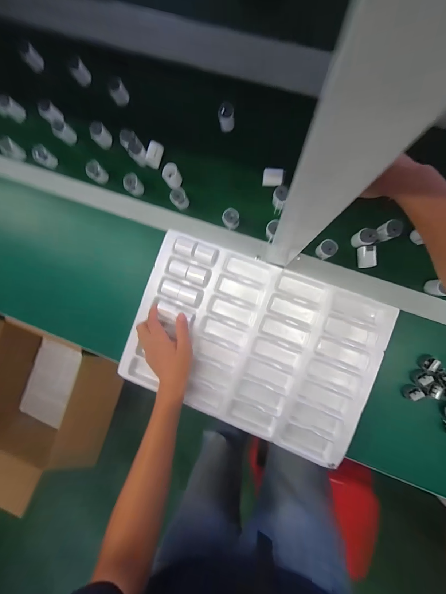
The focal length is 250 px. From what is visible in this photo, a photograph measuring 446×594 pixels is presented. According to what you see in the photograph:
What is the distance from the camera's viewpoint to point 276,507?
48.3 centimetres

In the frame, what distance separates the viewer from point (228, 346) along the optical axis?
19.77 inches

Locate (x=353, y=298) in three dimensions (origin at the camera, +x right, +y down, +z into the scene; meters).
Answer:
(0.254, 0.002, 0.485)

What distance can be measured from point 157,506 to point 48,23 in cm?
95.6

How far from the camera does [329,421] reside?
46.6 centimetres

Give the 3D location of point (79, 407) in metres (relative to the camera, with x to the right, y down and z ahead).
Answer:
(-0.532, 0.408, 0.927)

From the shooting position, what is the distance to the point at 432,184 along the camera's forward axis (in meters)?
0.34

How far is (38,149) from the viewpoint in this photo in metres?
0.53

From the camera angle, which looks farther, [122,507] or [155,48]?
[155,48]

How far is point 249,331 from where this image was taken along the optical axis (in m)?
0.49

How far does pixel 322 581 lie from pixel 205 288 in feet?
1.61

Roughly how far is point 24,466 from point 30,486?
0.08 m

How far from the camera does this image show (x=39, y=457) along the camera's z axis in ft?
3.54

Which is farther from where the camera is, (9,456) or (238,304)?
(9,456)

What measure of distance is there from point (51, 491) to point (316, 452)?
1528 mm

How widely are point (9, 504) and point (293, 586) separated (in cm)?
120.1

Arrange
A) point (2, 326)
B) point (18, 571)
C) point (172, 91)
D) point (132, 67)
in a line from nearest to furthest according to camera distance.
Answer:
point (132, 67), point (172, 91), point (2, 326), point (18, 571)

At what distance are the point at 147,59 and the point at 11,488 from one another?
5.254 feet

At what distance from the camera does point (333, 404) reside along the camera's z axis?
0.47m

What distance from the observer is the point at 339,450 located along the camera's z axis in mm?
451

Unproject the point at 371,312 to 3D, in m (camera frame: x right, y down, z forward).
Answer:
(0.279, 0.028, 0.469)

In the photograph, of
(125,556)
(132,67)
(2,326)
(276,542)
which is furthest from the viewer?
(2,326)

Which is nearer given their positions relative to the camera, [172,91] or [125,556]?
[125,556]
